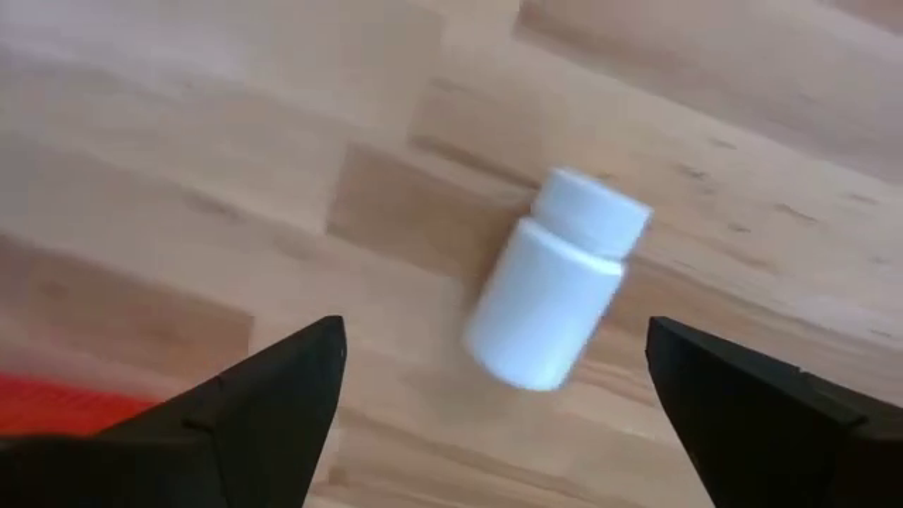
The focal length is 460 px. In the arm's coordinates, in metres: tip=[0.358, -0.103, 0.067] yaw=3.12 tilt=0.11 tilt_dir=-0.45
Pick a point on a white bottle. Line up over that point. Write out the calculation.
White bottle: at (553, 284)
Going straight down, the gripper lands at: (504, 266)
Gap right in the image ~ 0.016 m
Gap up in the image ~ -0.003 m
Image right, in the arm's axes = (cos(yaw), sin(yaw)) = (cos(3.12), sin(3.12)) = (-1.000, 0.022)
Image up, in the arm's axes = (-sin(yaw), cos(yaw)) = (-0.022, -1.000)
Move = gap right * image right + gap up * image up = 0.016 * (-1.000, 0.022) + (-0.003) * (-0.022, -1.000) = (-0.016, 0.003) m
Target = tip + move = (0.358, -0.103) + (-0.016, 0.003) = (0.342, -0.100) m
Distance to move = sqrt((-0.016)**2 + 0.003**2) = 0.016 m
Lined up before moving (within 0.02 m)? 0.016 < 0.02, so yes
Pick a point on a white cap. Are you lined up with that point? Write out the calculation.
White cap: at (597, 218)
Going straight down, the gripper lands at: (504, 266)
Gap right in the image ~ 0.029 m
Gap up in the image ~ 0.019 m
Image right, in the arm's axes = (cos(yaw), sin(yaw)) = (cos(3.12), sin(3.12)) = (-1.000, 0.022)
Image up, in the arm's axes = (-sin(yaw), cos(yaw)) = (-0.022, -1.000)
Move = gap right * image right + gap up * image up = 0.029 * (-1.000, 0.022) + 0.019 * (-0.022, -1.000) = (-0.029, -0.018) m
Target = tip + move = (0.358, -0.103) + (-0.029, -0.018) = (0.329, -0.121) m
Distance to move = sqrt((-0.029)**2 + (-0.018)**2) = 0.034 m
Lined up (within 0.02 m)? 0.034 >= 0.02, so no
